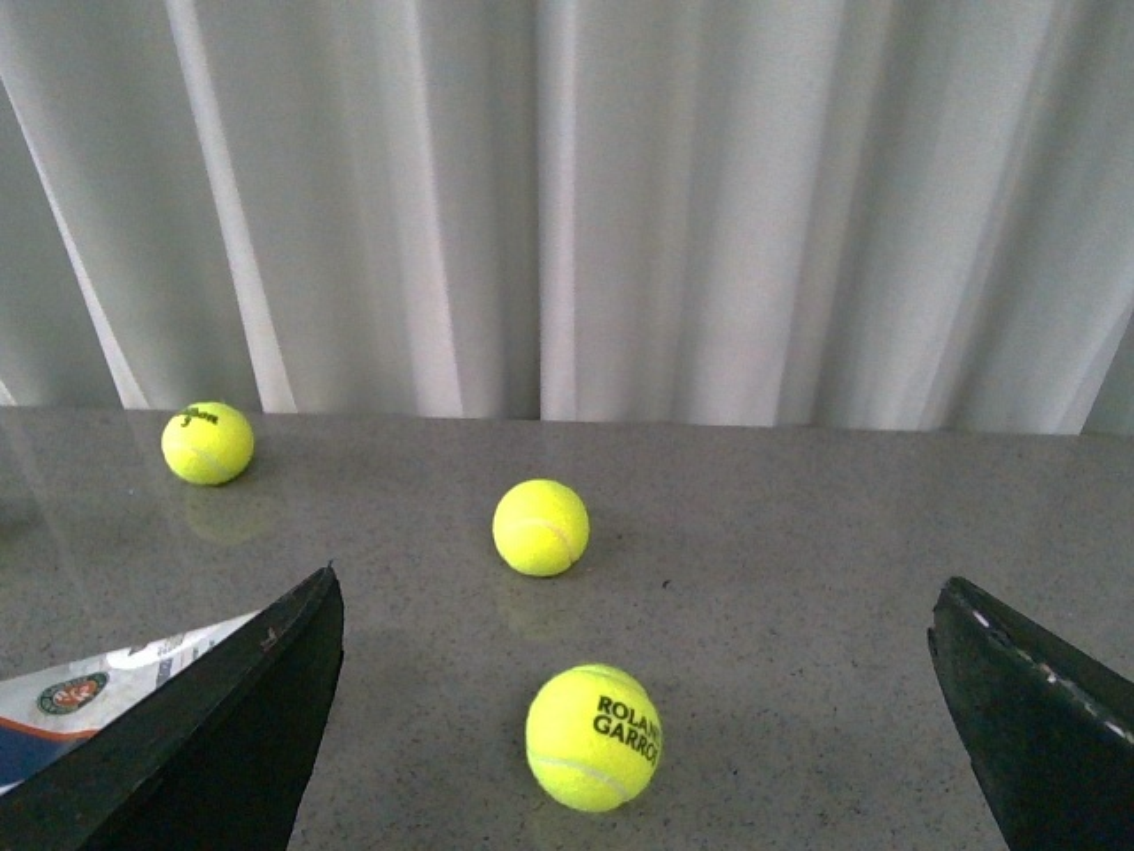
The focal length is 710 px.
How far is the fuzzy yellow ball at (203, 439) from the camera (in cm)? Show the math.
Real span ≈ 6.7 cm
Opposite edges: (178, 413), (238, 474)
Span in pixels = √((238 − 178)² + (474 − 413)²) = 86 px
Depth = focal length × real span / span in pixels = 710 × 6.7 / 86 = 55.3 cm
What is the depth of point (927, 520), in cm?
57.1
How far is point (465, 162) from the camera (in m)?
0.575
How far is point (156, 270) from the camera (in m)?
0.645
